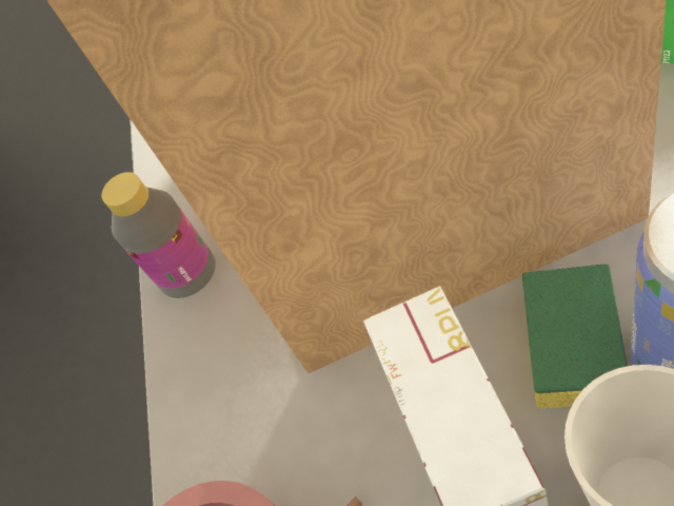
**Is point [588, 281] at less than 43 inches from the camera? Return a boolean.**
True

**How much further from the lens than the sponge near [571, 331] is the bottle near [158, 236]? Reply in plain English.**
With the sponge near [571, 331] set to zero depth, the bottle near [158, 236] sits at 3.2 inches.

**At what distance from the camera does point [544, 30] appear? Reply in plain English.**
The distance between the camera and point [544, 30] comes out to 15.1 inches.

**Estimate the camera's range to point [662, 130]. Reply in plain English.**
The camera sees point [662, 130] at a depth of 23.0 inches.

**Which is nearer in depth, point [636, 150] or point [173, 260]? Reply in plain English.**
Measured from the camera, the closer of point [636, 150] and point [173, 260] is point [636, 150].

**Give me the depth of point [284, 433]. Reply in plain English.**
The camera sees point [284, 433] at a depth of 20.8 inches.

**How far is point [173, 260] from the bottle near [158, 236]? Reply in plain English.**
The distance of point [173, 260] from the bottle near [158, 236] is about 1.2 inches.

